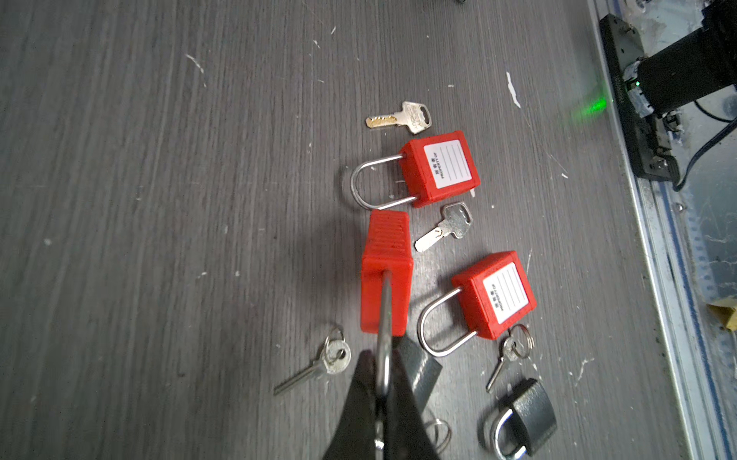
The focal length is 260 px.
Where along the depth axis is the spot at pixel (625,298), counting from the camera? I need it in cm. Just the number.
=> 24.6
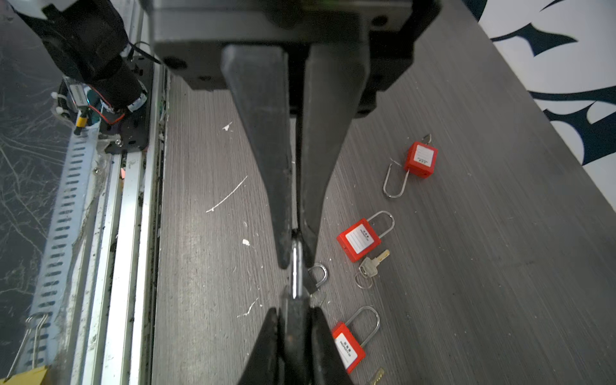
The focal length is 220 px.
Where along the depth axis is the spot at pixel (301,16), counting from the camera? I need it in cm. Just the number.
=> 6.7
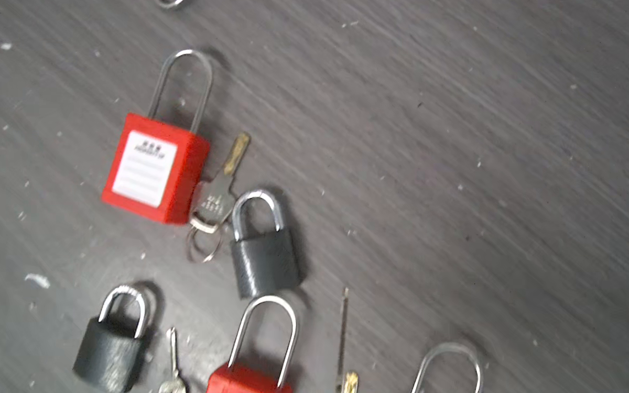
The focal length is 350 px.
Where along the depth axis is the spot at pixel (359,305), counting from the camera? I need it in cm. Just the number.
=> 17.8
